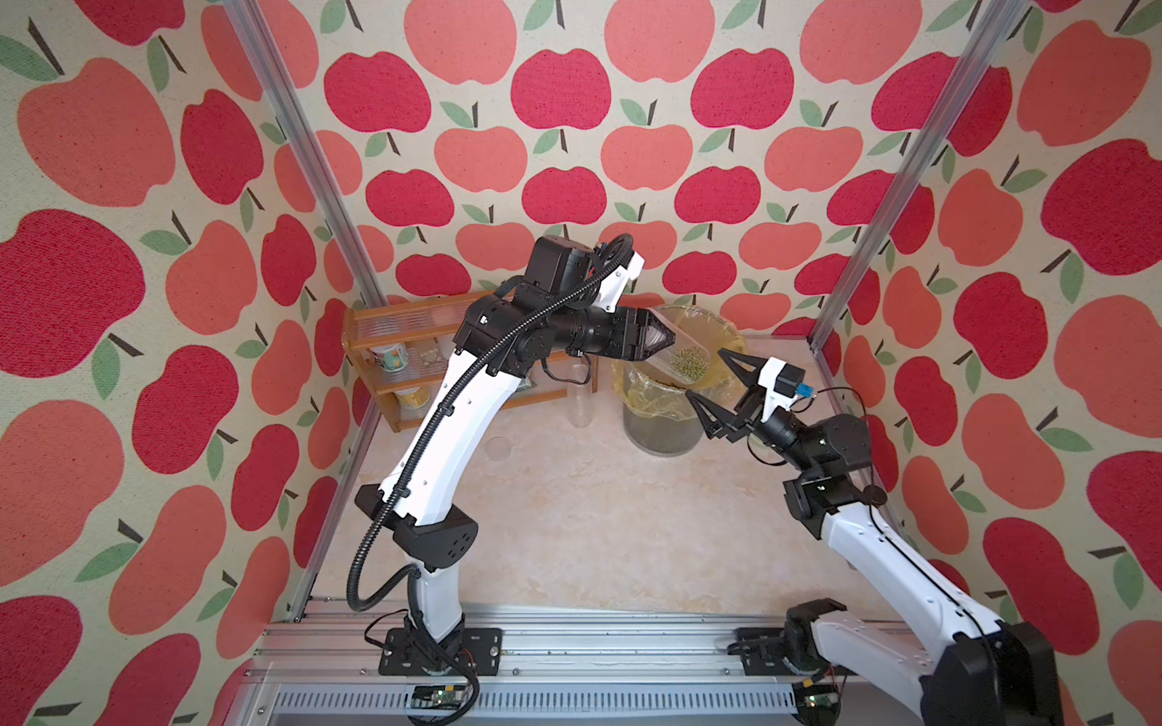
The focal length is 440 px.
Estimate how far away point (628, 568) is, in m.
0.846
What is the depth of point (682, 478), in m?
0.967
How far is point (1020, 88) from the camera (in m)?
0.691
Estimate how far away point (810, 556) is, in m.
0.864
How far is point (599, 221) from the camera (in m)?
1.017
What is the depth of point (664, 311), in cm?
91.2
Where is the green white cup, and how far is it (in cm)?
(395, 357), 92.9 cm
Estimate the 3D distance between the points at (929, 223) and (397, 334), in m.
1.047
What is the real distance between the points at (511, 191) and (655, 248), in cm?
35.9
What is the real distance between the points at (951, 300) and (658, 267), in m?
0.587
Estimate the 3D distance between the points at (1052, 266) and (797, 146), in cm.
46.8
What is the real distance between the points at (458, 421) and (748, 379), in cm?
45.2
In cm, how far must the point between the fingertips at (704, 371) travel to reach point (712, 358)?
2.4
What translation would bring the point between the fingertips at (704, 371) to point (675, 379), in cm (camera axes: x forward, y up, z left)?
0.5, -1.2, 4.1
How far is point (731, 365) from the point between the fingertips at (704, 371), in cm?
5.6
